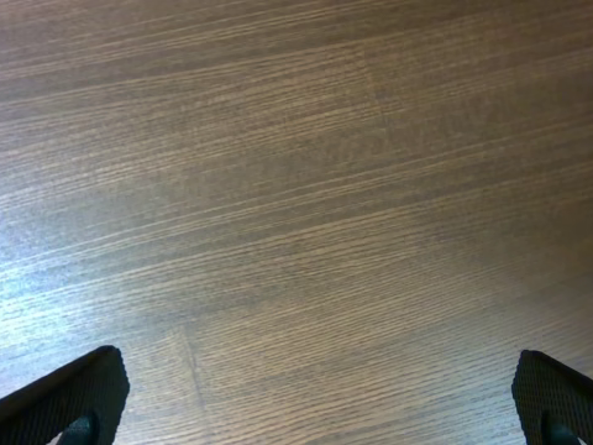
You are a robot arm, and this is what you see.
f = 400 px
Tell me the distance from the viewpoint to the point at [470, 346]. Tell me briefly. The point at [470, 346] sits about 26.9 centimeters away.
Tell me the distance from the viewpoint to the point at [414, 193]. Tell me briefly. The point at [414, 193] sits about 27.1 centimeters away.
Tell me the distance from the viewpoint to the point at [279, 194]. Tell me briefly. The point at [279, 194] sits about 27.1 centimeters away.
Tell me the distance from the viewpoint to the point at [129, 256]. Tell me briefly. The point at [129, 256] sits about 27.1 centimeters away.
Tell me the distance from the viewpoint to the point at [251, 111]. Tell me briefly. The point at [251, 111] sits about 27.2 centimeters away.
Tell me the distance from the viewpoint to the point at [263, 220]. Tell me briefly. The point at [263, 220] sits about 27.1 centimeters away.
